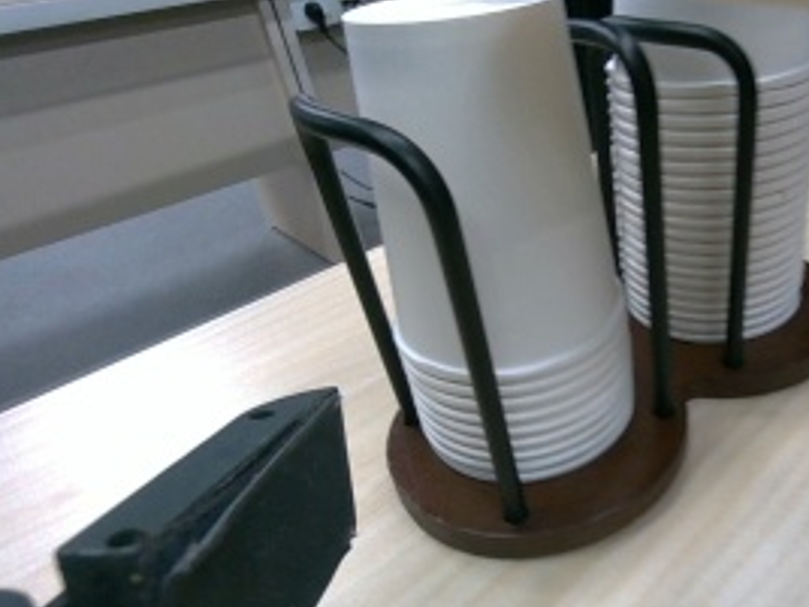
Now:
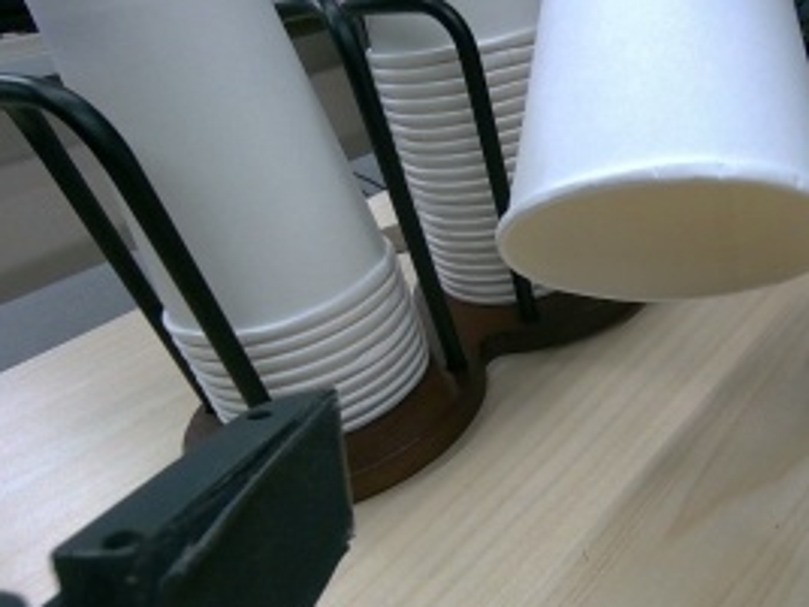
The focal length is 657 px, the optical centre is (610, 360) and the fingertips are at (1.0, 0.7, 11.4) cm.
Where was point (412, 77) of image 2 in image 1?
[685, 108]
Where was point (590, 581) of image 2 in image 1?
out of view
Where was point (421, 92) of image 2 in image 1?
[692, 125]
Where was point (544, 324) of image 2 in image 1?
[748, 371]
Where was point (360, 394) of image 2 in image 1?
[578, 439]
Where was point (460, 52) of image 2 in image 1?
[739, 89]
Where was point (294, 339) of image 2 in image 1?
[536, 384]
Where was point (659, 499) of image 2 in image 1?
out of view
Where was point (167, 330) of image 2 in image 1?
[396, 348]
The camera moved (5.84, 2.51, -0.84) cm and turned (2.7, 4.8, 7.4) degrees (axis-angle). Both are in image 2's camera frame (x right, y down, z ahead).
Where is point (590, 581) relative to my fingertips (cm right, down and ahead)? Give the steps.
In image 1: out of view, so can't triangulate
Depth by eye ≈ 16.9 cm
Right of the camera = (x − centre x) × depth / focal length = (590 − 610) × 16.9 / 657 = -0.5 cm
Down from the camera = (y − centre y) × depth / focal length = (581 − 360) × 16.9 / 657 = 5.7 cm
From the fingertips = (right, down, depth) − fingertips = (-0.5, 5.7, 16.9) − (1.0, 0.7, 11.4) = (-1.5, 5.0, 5.5) cm
Between the fingers? no
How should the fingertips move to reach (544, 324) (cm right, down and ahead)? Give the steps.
In image 1: (748, 371)
Lens distortion: small
Corrected for the turn = (748, 371) rotated by (-2.7, -4.8, -7.4) degrees = (694, 387)
Parallax in x = 694 − 544 = 150 px
Pixels from centre = 694 − 610 = 84 px
Depth = (focal length × move right − pixels from centre × move ahead) / parallax = (657 × 5.84 − 84 × (-0.84)) / 150 = (3836.88 − (-70.56)) / 150 = 3907.44 / 150 = 26.0 cm
Right of the camera = (x − centre x) × depth / focal length = (544 − 610) × 26.0 / 657 = -2.6 cm
Down from the camera = (y − centre y) × depth / focal length = (324 − 360) × 26.0 / 657 = -1.4 cm
From the fingertips = (right, down, depth) − fingertips = (-2.6, -1.4, 26.0) − (1.0, 0.7, 11.4) = (-3.6, -2.1, 14.6) cm
Between the fingers? no
